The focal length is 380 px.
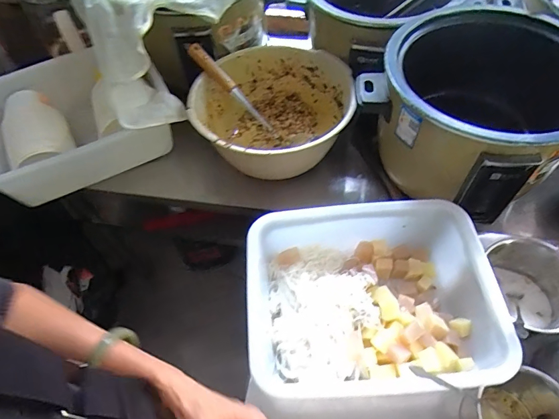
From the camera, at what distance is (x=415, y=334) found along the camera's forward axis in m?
0.529

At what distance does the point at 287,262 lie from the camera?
62.6cm

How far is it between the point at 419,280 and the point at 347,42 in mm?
476

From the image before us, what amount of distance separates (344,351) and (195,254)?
3.209 feet

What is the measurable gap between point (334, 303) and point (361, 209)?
150 mm

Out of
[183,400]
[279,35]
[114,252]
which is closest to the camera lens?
[183,400]

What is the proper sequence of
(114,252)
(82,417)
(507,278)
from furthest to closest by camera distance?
(114,252)
(507,278)
(82,417)

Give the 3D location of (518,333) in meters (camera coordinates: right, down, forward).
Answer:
(0.300, 0.156, 0.472)

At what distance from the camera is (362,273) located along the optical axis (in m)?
0.599

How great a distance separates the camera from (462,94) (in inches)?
28.34

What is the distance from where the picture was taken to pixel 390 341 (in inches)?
20.98

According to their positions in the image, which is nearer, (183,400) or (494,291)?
(183,400)

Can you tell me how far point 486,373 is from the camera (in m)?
0.452

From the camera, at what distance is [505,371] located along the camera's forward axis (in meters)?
0.449

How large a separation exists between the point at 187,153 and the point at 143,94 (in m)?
0.152

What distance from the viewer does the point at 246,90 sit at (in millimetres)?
871

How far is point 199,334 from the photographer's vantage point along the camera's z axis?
2157 mm

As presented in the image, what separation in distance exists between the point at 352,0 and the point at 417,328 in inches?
28.11

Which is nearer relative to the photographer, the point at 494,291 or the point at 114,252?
the point at 494,291

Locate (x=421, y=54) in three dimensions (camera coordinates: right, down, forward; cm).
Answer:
(25.9, -28.2, 68.3)

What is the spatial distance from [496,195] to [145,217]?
0.884 metres

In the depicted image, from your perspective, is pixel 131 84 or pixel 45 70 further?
pixel 45 70

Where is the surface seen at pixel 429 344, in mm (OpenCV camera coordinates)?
(211, 189, 527)
